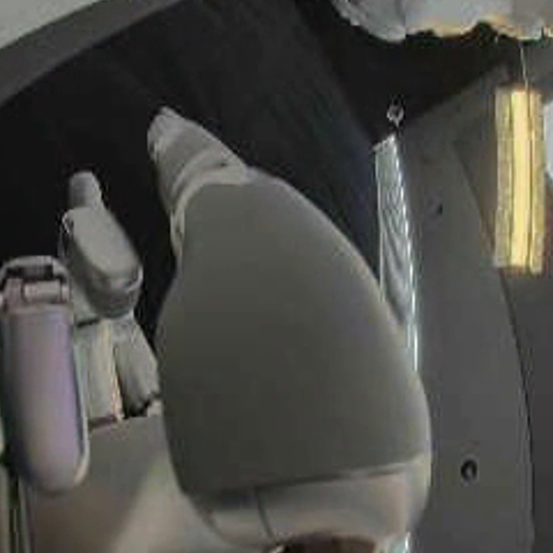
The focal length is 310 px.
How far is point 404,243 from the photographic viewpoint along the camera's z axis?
7.491 ft

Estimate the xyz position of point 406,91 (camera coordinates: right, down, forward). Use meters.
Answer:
(1.315, -1.332, 2.724)

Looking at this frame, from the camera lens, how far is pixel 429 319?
6.227 feet

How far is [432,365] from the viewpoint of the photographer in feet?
5.76

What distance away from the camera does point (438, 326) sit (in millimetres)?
1845

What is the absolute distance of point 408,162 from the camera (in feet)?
8.79

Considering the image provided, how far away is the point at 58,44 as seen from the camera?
234 mm

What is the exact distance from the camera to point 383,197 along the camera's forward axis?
2.62 meters

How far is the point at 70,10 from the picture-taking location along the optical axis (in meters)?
0.19

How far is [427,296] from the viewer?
1988mm
